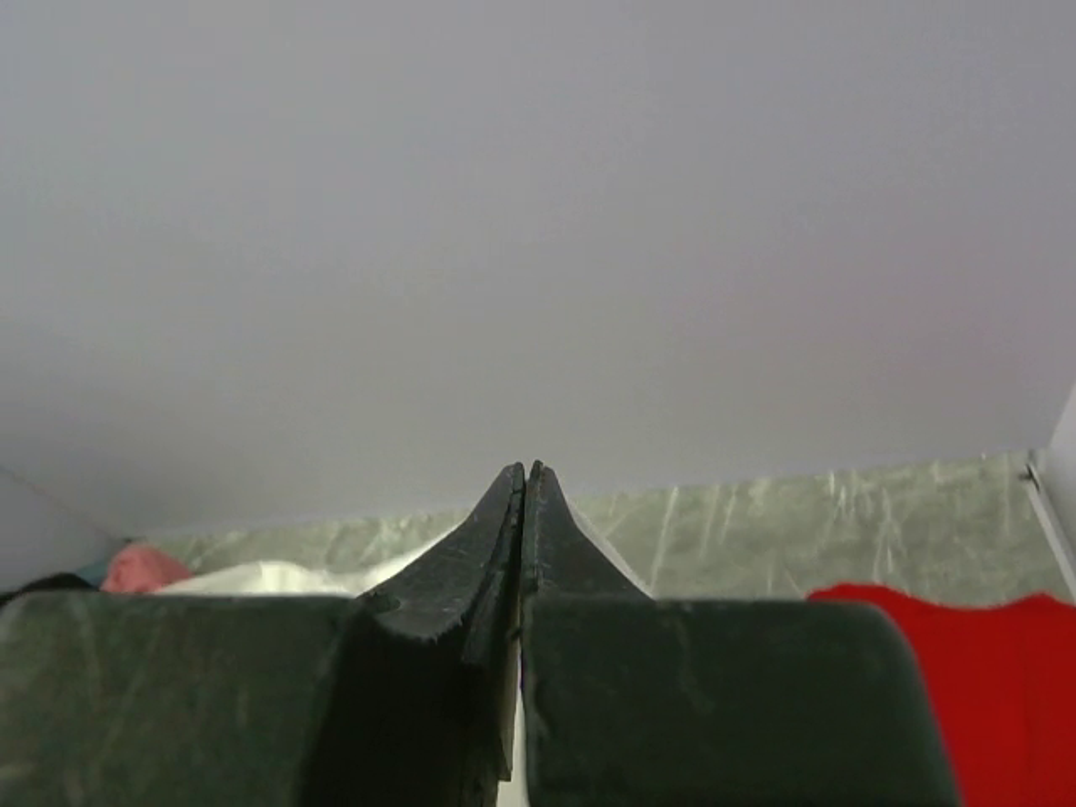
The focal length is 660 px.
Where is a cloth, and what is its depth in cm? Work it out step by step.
Location: (140, 570)
Endpoints: (108, 569), (187, 569)
Apparent span = 187 - 108 = 79 px
True span ~ 9.2 cm
Distance = focal length * true span / apparent span = 660 * 9.2 / 79 = 76.9 cm
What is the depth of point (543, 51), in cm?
38.4
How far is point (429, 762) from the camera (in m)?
0.06
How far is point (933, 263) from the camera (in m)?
0.48
